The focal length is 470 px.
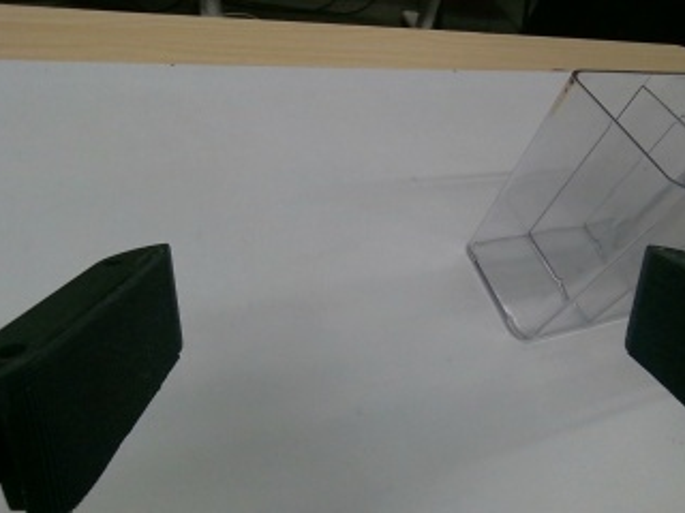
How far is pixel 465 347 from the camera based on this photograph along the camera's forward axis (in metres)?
0.205

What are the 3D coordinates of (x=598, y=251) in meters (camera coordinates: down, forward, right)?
(-0.002, 0.163, 0.093)

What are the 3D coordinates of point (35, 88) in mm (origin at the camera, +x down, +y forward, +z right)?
(-89, 256, -162)

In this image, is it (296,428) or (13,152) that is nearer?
(296,428)

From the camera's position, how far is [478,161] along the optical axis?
0.942 ft

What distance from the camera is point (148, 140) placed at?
248mm

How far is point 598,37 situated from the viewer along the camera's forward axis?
1.216m

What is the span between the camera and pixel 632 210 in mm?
146

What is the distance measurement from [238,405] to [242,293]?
4.8cm

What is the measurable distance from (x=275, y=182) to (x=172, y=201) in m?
0.051

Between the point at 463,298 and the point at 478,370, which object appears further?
the point at 463,298

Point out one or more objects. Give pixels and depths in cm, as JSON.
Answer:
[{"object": "box wall", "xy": [568, 195], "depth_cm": 17.0}]

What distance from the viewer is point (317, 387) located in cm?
18.3

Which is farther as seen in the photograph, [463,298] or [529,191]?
[463,298]

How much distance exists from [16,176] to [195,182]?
7.7 centimetres

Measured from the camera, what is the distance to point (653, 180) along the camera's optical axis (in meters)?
0.136

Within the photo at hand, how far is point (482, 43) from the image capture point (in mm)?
431

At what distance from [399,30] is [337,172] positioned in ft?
0.740
